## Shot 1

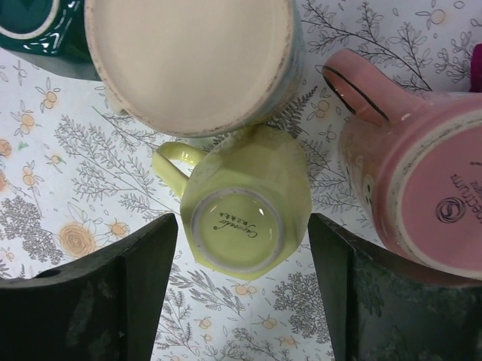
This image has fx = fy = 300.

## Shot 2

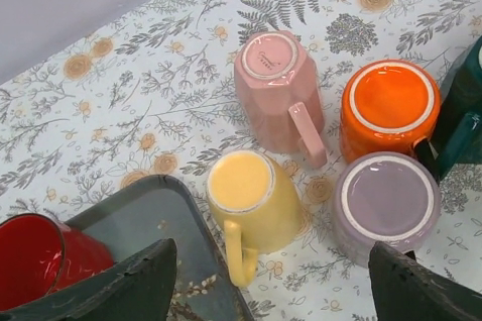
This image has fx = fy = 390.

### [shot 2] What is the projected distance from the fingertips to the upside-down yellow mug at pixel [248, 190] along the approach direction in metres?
I'd say 0.123 metres.

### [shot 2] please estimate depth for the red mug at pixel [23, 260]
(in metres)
The camera is 0.386 metres from the red mug at pixel [23, 260].

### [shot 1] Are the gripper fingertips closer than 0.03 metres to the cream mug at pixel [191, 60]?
no

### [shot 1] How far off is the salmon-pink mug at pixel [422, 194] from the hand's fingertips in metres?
I'd put it at 0.083 metres.

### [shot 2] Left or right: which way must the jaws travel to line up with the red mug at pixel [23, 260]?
Left.

